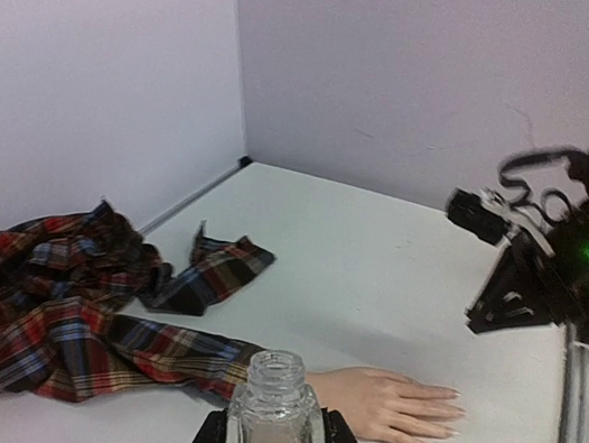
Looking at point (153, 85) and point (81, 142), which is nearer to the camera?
point (81, 142)

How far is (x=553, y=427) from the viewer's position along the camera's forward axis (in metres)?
0.326

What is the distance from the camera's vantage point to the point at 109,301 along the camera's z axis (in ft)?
1.541

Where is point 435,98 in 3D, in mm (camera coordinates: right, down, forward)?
(261, -228, 650)

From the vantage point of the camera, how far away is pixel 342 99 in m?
0.750

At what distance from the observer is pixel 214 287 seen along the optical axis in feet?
1.695

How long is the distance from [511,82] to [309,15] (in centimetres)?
40.6

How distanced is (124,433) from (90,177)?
0.411m

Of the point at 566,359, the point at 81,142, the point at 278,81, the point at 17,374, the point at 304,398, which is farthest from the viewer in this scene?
the point at 278,81

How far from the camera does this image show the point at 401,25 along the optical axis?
0.615 metres

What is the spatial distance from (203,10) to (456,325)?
0.725m

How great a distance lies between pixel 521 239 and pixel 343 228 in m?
0.396

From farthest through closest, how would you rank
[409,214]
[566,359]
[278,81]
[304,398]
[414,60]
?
[278,81] > [409,214] > [414,60] > [566,359] > [304,398]

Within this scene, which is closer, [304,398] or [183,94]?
[304,398]

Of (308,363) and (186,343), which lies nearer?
(186,343)

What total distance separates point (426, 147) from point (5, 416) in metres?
0.816

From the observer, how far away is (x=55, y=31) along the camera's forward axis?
43.5 cm

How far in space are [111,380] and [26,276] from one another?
0.681ft

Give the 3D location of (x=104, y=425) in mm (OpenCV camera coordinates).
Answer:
(-212, 229, 350)

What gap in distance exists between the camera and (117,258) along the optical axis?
52.5 centimetres

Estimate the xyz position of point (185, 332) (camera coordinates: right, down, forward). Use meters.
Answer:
(-0.125, 0.127, 0.414)

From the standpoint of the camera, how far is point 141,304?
513mm

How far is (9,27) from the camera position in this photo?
1.216 feet
